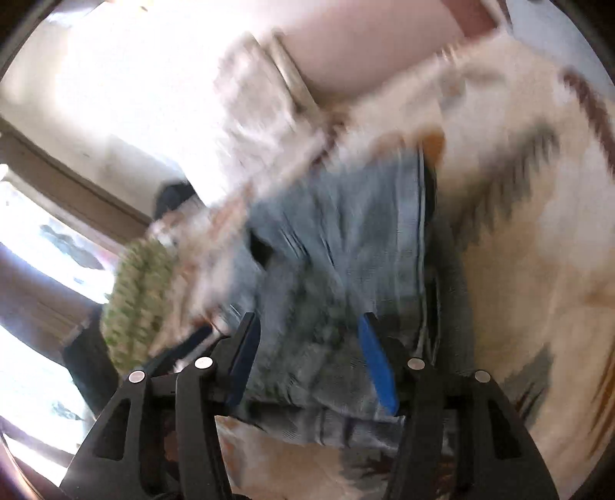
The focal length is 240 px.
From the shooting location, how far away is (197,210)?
0.64m

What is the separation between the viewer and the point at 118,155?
864 millimetres

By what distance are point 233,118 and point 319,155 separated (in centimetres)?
21.0

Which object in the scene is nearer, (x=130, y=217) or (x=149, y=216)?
(x=130, y=217)

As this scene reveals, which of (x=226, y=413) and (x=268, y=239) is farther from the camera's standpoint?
(x=268, y=239)

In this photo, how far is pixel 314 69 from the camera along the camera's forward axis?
35.1 centimetres

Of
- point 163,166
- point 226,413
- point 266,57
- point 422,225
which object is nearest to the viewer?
point 226,413

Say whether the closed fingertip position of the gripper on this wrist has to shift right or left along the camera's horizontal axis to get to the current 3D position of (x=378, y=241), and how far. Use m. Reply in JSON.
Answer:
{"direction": "right", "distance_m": 0.043}

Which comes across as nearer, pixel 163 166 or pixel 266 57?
pixel 266 57

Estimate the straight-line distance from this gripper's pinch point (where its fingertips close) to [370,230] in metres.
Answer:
0.07

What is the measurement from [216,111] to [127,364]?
627mm

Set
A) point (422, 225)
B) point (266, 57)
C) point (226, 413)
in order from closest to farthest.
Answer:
point (226, 413) < point (422, 225) < point (266, 57)

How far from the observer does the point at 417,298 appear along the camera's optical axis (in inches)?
4.79

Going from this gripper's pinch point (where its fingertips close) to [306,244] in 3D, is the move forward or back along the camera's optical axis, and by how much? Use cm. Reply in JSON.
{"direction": "forward", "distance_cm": 5.2}

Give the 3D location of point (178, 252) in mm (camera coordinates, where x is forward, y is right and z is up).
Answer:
(647, -388, 11)

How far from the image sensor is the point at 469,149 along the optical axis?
0.16 m

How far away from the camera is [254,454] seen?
169 mm

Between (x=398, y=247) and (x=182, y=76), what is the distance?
91.4 centimetres

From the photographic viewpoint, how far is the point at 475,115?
0.549ft

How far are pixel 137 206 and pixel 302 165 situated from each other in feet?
4.18

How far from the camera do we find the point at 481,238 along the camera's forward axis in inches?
5.21

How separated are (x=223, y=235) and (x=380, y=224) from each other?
1.249ft

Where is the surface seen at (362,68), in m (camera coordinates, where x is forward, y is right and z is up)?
(0.327, 0.106, 0.349)

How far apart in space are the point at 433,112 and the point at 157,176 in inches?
49.22

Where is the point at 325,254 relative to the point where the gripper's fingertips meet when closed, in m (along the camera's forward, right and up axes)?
(0.043, 0.013, 0.038)

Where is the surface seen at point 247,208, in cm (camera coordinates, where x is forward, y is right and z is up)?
(43.4, -11.1, 9.2)

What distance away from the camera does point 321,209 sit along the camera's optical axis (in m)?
0.17
